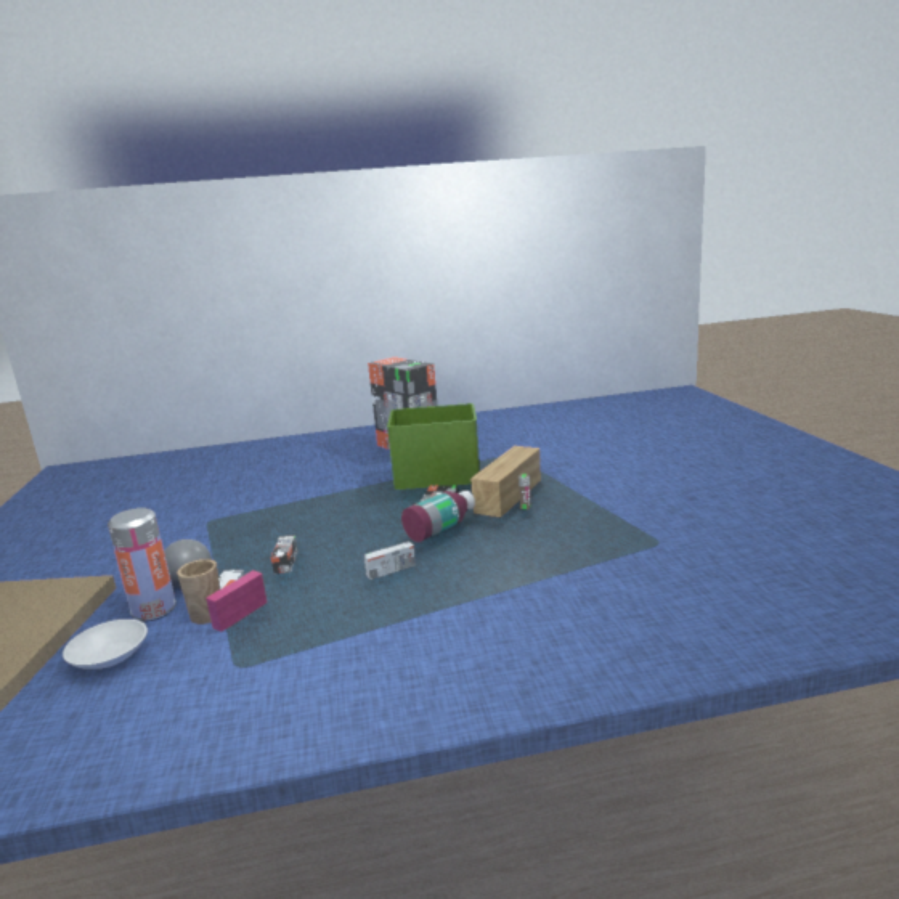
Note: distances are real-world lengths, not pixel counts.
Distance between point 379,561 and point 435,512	0.13 m
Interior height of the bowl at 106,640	0.02 m
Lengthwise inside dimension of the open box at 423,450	0.15 m
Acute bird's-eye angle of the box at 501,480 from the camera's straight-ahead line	31°
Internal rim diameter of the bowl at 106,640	0.08 m
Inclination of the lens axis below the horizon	19°
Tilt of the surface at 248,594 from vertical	0°
